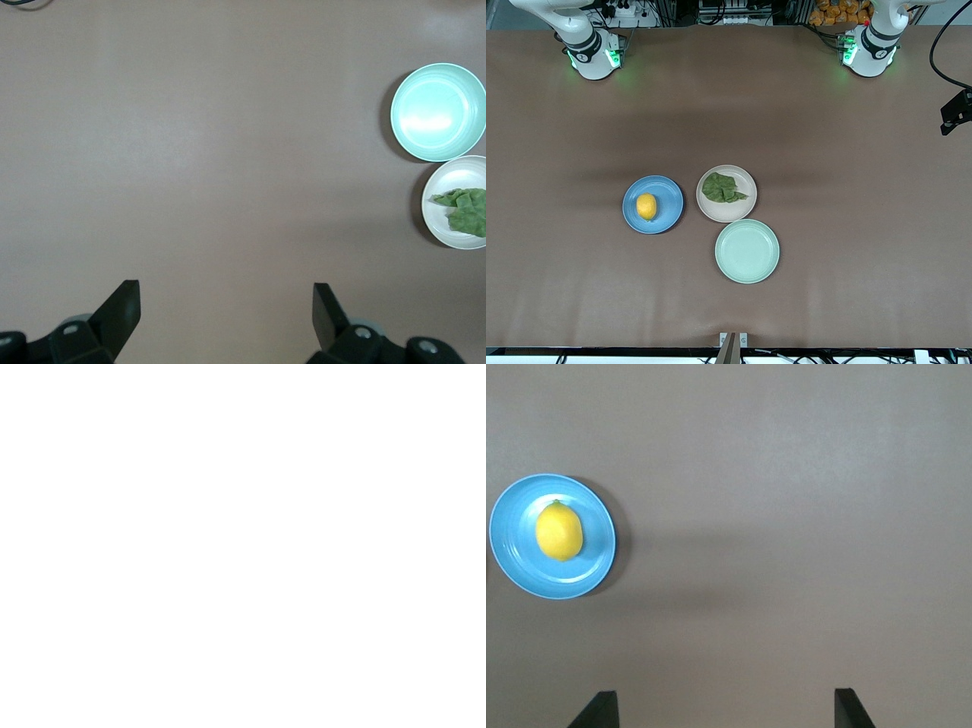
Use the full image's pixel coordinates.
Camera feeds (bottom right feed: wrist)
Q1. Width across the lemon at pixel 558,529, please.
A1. About 77 millimeters

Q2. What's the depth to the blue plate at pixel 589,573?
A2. About 594 millimeters

